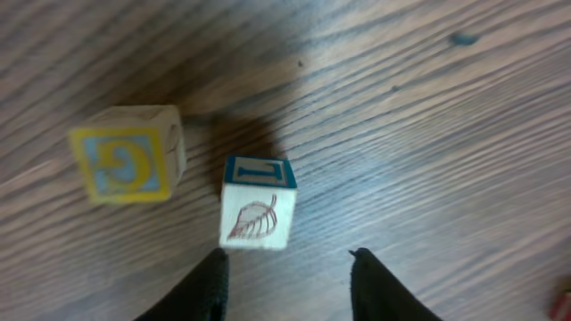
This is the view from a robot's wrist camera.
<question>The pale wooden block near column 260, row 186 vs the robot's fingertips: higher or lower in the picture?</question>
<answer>Higher</answer>
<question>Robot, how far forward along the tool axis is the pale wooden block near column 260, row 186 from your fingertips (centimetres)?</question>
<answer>Around 2.4 cm</answer>
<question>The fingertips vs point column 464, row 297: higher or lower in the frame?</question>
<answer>Higher</answer>
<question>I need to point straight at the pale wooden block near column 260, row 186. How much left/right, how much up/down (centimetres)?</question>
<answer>Left by 0.9 cm, up by 1.5 cm</answer>
